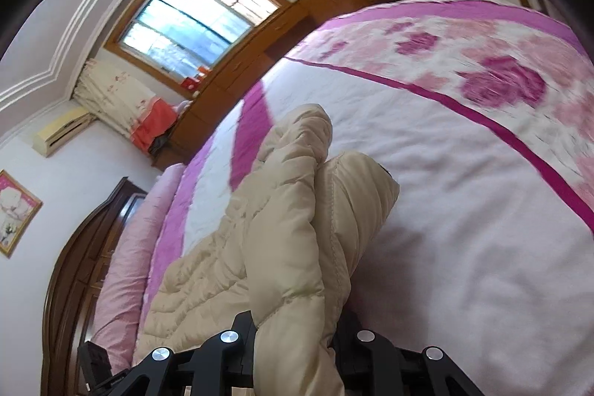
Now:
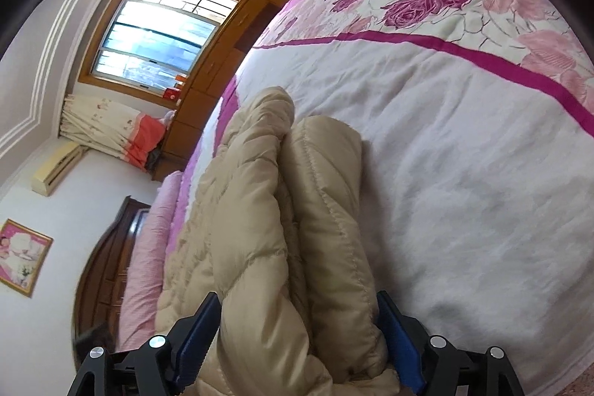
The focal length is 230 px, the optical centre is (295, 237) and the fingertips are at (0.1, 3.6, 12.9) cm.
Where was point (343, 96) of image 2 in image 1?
[414, 156]
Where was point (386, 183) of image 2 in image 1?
[454, 262]
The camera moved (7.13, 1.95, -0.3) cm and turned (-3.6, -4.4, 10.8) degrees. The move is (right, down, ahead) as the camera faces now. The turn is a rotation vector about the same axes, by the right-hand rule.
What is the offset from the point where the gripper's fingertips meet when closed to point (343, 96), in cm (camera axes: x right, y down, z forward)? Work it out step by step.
In image 1: (414, 156)
Lens distortion: too large to triangulate
Depth by eye: about 18.6 cm
Right of the camera: about 4.5 cm
Down from the camera: about -13.5 cm
From the fingertips = (right, down, depth) - fingertips = (4.5, -13.5, 18.6) - (0.1, 3.6, 12.9) = (4.4, -17.1, 5.7) cm
Between the fingers? no
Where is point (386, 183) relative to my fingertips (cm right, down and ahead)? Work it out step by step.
In image 1: (454, 262)
Lens distortion: too large to triangulate
Depth by eye: about 12.6 cm
Right of the camera: about 5.4 cm
Down from the camera: about -3.2 cm
From the fingertips = (right, down, depth) - fingertips = (5.4, -3.2, 12.6) - (0.1, 3.6, 12.9) = (5.3, -6.8, -0.3) cm
Between the fingers? no
